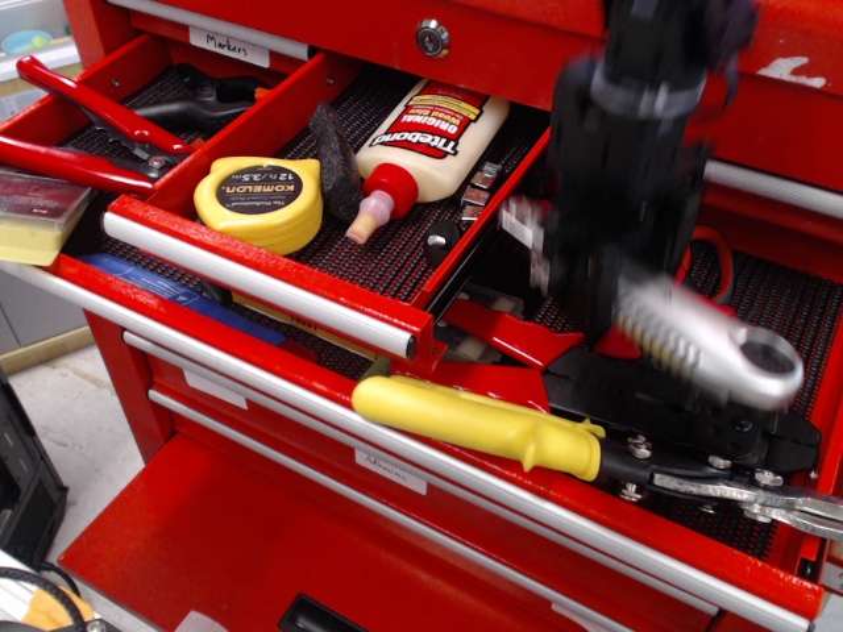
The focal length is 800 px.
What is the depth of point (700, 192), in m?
0.352
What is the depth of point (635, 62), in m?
0.278
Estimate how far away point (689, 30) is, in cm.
26.5
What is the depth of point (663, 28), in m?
0.264
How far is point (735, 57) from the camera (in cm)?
28.3
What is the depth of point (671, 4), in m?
0.258
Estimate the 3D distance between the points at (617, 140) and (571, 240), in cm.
4.0
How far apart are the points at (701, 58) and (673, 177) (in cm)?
5.5
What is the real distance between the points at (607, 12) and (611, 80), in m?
0.024
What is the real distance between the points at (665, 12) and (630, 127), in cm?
4.2
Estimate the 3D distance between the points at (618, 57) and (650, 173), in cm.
4.6
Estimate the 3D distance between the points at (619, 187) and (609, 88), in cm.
3.9
